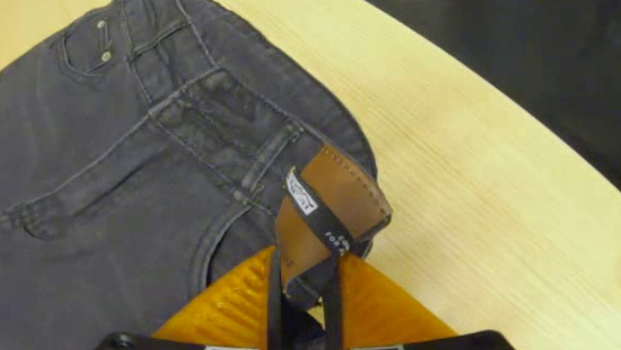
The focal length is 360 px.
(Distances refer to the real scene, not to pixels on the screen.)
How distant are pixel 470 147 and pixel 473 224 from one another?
0.04m

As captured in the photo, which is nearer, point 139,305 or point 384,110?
point 139,305

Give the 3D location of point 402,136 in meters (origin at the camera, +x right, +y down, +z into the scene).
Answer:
(0.048, -0.021, 0.175)

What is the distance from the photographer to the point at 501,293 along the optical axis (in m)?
0.14

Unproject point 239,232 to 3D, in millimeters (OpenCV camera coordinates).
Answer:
(-33, 32, 163)

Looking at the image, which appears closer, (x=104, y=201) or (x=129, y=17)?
(x=104, y=201)

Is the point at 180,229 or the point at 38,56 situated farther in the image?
the point at 38,56

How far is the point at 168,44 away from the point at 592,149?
113.5cm

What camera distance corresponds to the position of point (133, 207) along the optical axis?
16.9 cm

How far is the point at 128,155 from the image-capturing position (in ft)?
0.59

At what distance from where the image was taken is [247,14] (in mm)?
221

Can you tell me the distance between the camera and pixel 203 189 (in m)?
0.17

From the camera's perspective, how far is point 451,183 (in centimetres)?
16.3

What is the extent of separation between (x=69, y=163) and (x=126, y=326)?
0.12 metres

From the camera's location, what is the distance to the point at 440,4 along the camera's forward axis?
0.68m

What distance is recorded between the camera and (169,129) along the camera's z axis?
185mm

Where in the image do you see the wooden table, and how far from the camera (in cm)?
(473, 167), 16.5 cm

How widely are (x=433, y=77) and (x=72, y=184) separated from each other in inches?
8.81
